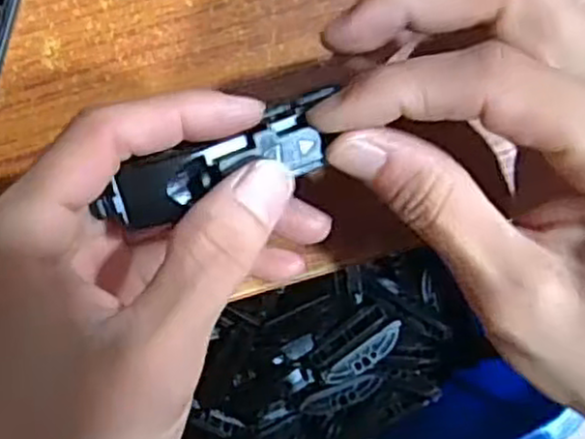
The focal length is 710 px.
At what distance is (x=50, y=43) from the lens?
0.228m

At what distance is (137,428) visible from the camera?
5.87 inches

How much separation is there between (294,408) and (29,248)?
19.71 inches

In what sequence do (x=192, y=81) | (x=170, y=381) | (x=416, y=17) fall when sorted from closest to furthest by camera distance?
(x=170, y=381) → (x=416, y=17) → (x=192, y=81)

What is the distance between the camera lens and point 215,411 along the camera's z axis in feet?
2.042

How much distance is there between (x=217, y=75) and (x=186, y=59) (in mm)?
12

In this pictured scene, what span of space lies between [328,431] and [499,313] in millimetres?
482

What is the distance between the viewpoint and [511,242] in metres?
0.171

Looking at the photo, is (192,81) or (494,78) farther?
(192,81)

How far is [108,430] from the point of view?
0.147m

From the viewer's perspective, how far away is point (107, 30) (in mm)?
230

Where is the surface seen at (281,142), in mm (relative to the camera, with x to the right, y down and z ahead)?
(-4, -19, 174)

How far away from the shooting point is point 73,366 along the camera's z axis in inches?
5.86

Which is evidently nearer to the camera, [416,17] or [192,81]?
[416,17]

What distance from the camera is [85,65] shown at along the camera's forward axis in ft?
0.751

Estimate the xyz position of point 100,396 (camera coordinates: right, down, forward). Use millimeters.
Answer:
(-41, 37, 147)

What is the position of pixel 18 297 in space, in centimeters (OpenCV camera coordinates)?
(-6.1, 1.7, 15.1)

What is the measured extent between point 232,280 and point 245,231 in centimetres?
1.2

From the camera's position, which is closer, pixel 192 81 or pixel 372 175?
pixel 372 175

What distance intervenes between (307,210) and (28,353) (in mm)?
82

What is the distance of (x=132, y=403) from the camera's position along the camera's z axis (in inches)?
5.81

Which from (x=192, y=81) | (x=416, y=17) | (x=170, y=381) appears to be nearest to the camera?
(x=170, y=381)
